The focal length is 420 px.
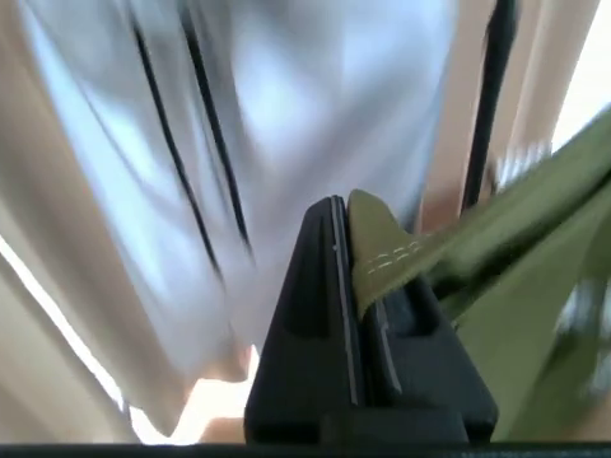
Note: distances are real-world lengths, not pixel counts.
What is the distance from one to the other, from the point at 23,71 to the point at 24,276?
22.8cm

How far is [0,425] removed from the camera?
1.912 feet

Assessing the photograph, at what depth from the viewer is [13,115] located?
41.7cm

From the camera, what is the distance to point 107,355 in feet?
2.009

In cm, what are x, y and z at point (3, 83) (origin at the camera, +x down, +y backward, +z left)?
(-13.9, -40.2, 28.8)

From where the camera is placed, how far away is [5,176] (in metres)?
0.435

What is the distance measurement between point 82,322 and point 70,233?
0.135m

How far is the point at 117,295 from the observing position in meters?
0.581

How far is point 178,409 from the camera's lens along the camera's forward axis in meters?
0.770

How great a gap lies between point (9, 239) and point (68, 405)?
0.287 meters

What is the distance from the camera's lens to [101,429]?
66.8 cm

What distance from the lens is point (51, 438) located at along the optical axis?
649 millimetres

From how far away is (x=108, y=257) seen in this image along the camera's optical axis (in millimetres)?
551

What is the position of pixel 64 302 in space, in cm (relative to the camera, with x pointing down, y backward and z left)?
(9.3, -53.3, 30.5)

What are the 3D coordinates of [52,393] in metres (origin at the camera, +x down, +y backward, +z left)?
(0.230, -0.586, 0.352)
